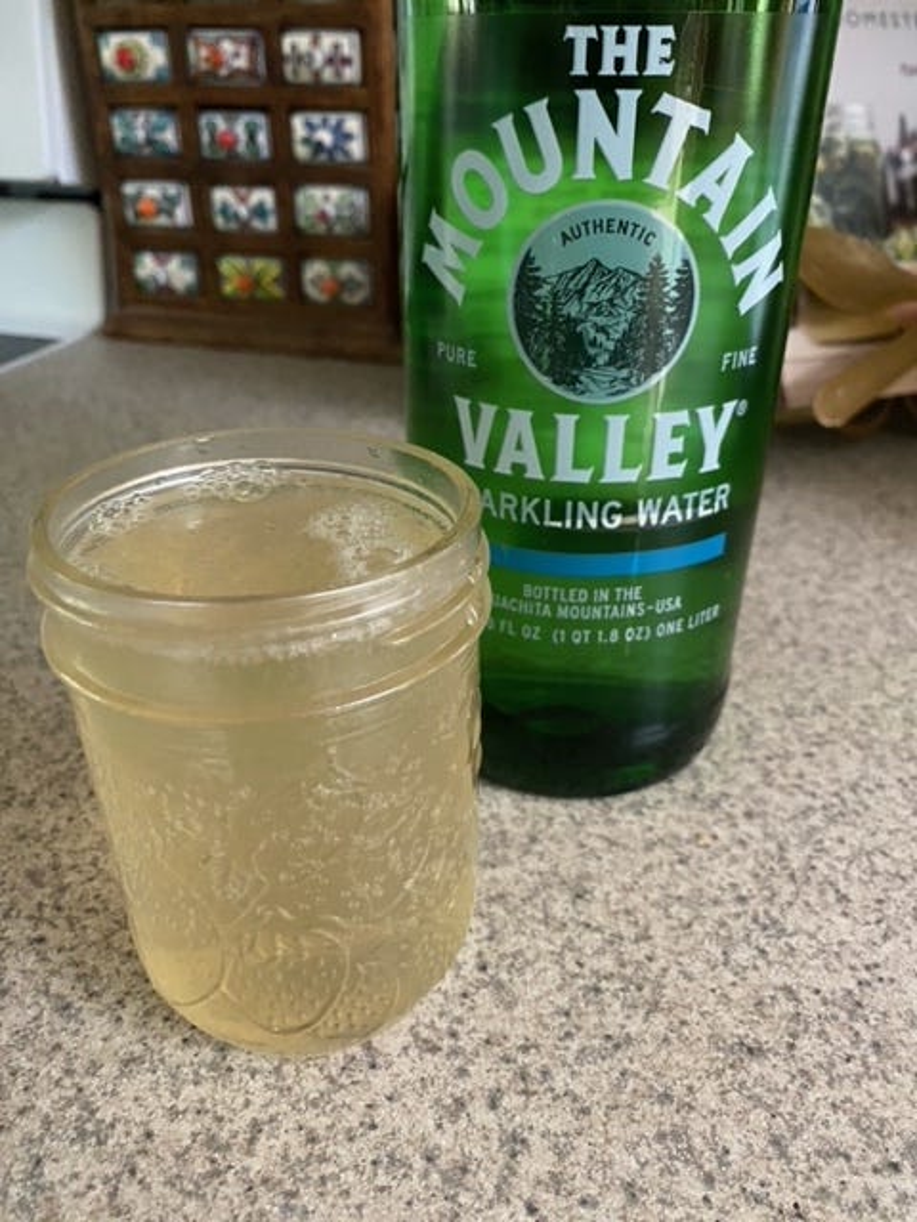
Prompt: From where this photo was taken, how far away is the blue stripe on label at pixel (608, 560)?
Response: ~34 centimetres

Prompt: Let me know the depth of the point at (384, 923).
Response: ~30 centimetres

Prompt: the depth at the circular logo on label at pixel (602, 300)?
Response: ~31 centimetres

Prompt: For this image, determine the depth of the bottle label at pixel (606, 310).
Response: ~31 centimetres

